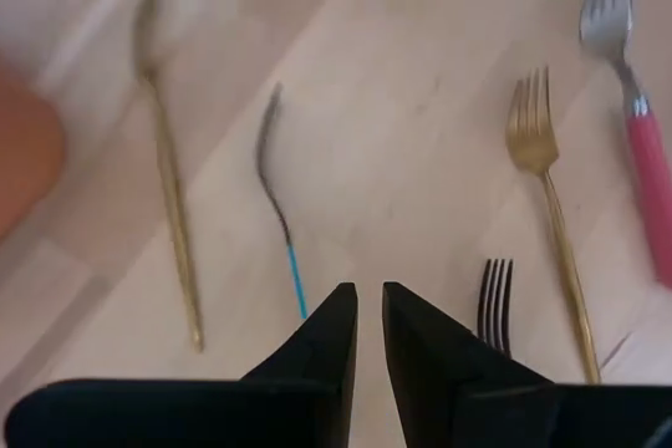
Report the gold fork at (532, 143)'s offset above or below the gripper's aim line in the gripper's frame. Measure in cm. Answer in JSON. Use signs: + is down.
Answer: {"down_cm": -2.6}
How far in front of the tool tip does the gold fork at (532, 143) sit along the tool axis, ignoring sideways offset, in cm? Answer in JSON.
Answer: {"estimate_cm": 11.5}
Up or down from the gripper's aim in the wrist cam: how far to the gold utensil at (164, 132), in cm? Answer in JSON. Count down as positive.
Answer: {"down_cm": -3.1}
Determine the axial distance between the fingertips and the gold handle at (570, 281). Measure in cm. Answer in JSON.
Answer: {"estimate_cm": 9.8}
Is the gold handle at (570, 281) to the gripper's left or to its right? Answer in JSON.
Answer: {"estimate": "right"}
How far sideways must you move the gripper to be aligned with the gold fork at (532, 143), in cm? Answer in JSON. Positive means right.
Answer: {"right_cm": 9.5}
